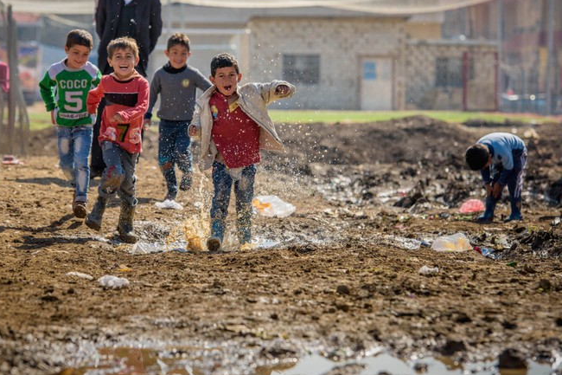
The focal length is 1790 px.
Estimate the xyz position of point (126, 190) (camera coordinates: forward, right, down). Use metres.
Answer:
(15.43, -1.33, 0.02)

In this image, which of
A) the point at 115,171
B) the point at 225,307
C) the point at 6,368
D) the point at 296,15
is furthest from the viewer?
the point at 296,15

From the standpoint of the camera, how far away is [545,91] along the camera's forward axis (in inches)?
2532

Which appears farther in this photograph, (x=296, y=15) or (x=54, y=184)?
(x=296, y=15)

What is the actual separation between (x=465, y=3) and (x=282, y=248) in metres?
37.1

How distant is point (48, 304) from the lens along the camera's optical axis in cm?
1051

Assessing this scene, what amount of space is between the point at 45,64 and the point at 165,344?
6849 centimetres

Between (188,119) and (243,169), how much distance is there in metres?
4.95

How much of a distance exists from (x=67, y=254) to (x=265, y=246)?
242 centimetres

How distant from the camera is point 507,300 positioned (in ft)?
34.5

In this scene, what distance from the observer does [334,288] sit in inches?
440

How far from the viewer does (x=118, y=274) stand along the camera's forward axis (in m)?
12.3

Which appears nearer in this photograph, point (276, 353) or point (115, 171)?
point (276, 353)

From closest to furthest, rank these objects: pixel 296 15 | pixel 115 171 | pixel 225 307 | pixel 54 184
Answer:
pixel 225 307 → pixel 115 171 → pixel 54 184 → pixel 296 15

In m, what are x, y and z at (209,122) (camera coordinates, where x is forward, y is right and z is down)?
(14.47, -0.58, -0.52)

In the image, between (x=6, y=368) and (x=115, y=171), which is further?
(x=115, y=171)

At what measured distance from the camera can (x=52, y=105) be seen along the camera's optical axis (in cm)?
1681

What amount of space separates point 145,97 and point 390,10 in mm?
36471

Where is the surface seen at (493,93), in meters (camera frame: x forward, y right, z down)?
(74.08, 8.79, -3.87)

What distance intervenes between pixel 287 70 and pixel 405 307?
65716mm

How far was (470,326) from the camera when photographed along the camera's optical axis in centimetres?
965

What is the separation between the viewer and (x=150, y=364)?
883cm

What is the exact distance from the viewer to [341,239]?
634 inches
